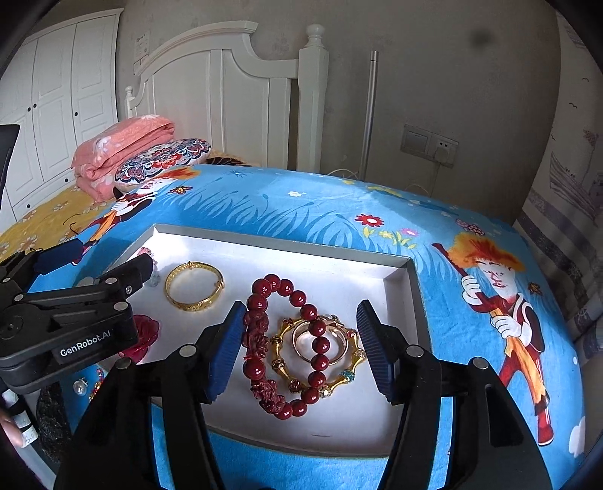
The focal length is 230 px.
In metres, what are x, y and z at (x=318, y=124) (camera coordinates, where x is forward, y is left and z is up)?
(0.672, -0.048, 0.401)

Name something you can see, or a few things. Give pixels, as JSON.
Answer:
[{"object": "gold bamboo-jointed bangle", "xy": [354, 362]}, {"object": "plain ring-shaped band", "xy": [339, 341]}]

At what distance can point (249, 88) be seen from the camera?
694 mm

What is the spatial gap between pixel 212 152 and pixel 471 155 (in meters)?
0.977

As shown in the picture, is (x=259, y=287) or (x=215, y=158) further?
(x=215, y=158)

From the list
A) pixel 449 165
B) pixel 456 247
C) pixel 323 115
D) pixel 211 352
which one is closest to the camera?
pixel 211 352

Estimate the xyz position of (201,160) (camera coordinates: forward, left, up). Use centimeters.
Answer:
(69.2, 34.4, 30.0)

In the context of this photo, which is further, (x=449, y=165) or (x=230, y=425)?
(x=449, y=165)

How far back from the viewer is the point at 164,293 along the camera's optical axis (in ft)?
0.641

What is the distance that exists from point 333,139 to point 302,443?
790mm

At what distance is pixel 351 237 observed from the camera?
0.283 meters

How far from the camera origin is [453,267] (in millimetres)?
247

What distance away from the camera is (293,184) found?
0.393m

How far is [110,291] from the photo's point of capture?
86 mm

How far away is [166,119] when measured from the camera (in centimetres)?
91.9

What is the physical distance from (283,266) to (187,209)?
20.8cm

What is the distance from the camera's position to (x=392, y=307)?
0.641 feet

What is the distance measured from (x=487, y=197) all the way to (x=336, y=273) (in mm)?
665
